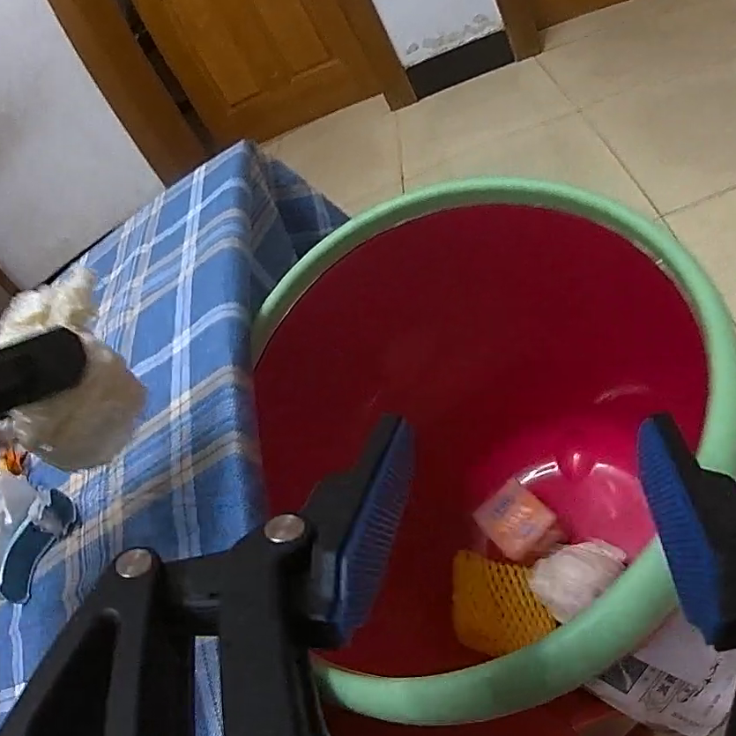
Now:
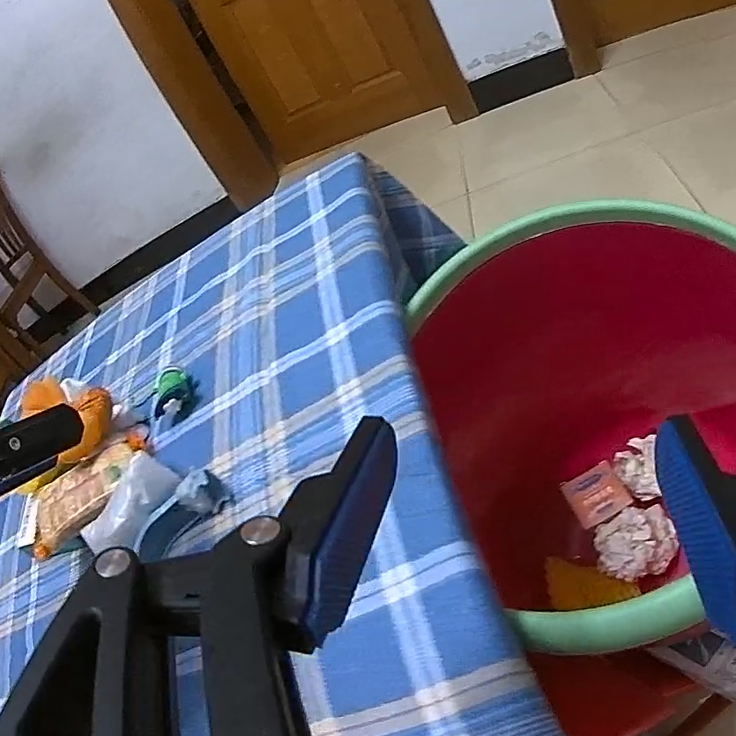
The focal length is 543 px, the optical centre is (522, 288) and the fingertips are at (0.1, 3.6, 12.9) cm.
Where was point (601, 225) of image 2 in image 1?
[475, 208]
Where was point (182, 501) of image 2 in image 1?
[34, 522]
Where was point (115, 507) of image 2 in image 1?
out of view
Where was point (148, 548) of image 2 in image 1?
[13, 570]
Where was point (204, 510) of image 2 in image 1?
[55, 531]
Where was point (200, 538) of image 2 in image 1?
[57, 559]
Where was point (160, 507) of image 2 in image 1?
[19, 527]
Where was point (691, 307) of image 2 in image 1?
[584, 298]
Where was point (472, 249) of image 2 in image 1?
[331, 240]
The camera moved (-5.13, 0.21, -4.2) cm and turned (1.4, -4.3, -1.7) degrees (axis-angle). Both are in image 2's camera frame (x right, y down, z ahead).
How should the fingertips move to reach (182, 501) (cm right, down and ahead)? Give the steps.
Match in image 1: (34, 522)
Lens distortion: too large to triangulate
Depth: about 21.0 cm
Right of the camera: about -16.5 cm
Down from the camera: about 10.3 cm
Offset = (right, down, depth) - fingertips = (-16.5, 10.3, 21.0) - (0.1, 3.6, 12.9) = (-16.6, 6.7, 8.1) cm
Between the fingers? no
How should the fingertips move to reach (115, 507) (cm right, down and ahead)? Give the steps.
Match in image 1: out of view, so can't triangulate
Depth: about 20.6 cm
Right of the camera: about -21.3 cm
Down from the camera: about 11.4 cm
Offset = (right, down, depth) - fingertips = (-21.3, 11.4, 20.6) - (0.1, 3.6, 12.9) = (-21.4, 7.8, 7.7) cm
Between the fingers? no
